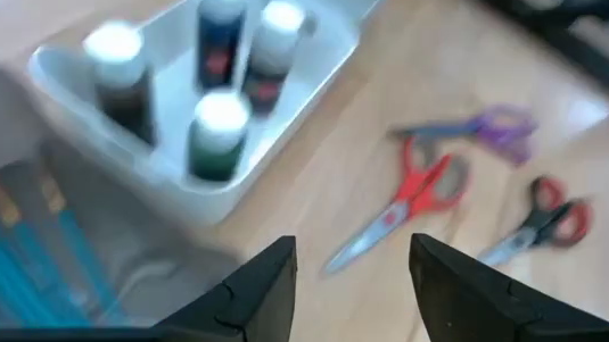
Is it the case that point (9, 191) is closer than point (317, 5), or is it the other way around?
point (9, 191)

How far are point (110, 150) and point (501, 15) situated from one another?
576 mm

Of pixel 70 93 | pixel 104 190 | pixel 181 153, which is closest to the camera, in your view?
pixel 70 93

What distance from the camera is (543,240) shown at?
355 mm

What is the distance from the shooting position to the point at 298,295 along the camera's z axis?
26.6cm

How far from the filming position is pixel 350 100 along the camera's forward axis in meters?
0.38

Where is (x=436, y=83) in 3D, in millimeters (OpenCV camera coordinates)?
(155, -103, 430)

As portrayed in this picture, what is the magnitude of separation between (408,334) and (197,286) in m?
0.16

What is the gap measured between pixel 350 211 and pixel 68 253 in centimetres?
20.5

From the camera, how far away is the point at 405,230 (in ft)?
1.05

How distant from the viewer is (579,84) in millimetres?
529

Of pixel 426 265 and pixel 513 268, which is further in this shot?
pixel 513 268

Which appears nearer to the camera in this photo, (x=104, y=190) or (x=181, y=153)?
(x=104, y=190)

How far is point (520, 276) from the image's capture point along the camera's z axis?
329 millimetres

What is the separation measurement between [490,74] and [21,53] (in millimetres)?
496

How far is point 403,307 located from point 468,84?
0.969 ft

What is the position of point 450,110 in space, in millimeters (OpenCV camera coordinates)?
(165, -68, 414)

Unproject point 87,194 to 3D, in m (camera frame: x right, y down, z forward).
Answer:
(-0.151, 0.017, 0.259)

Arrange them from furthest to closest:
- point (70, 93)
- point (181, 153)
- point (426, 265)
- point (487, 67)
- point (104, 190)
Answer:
point (487, 67), point (181, 153), point (104, 190), point (70, 93), point (426, 265)

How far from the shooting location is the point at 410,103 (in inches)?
15.77

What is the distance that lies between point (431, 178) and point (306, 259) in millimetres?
149

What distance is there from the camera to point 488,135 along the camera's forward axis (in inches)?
15.87

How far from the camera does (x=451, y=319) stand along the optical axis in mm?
78
